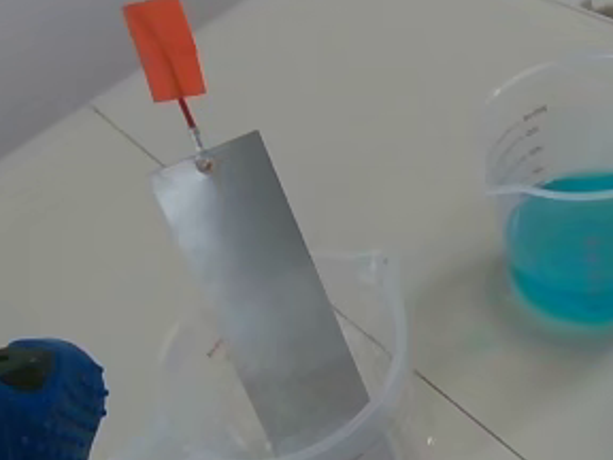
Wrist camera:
**Does the spot at pixel x=373, y=297 appear deeper in the image than the spot at pixel x=311, y=169? Return a boolean.**
False

**Camera distance of the spot at pixel x=458, y=231? Reply in plain English.**
Maybe 42.3 cm.

**Does the spot at pixel x=269, y=380 lie beyond 18 cm of the camera? Return a boolean.**
True

**Camera-to-spot at pixel x=437, y=369 range? Reply in plain English.**
It's roughly 36.4 cm from the lens.

**Range to the spot at pixel x=605, y=160? Reply in plain English.**
It's about 39.7 cm away.

